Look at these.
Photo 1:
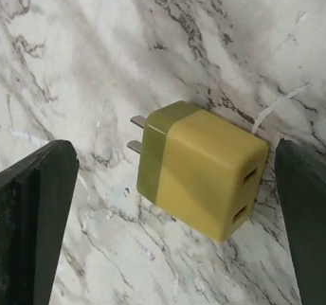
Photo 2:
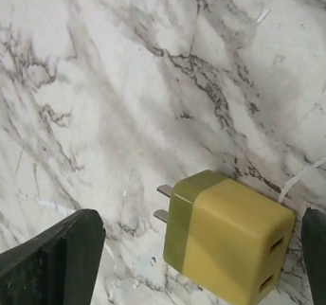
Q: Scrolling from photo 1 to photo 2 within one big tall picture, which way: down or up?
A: Up.
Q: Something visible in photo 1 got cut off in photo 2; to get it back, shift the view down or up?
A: Down.
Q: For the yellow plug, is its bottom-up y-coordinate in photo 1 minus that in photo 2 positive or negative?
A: Positive.
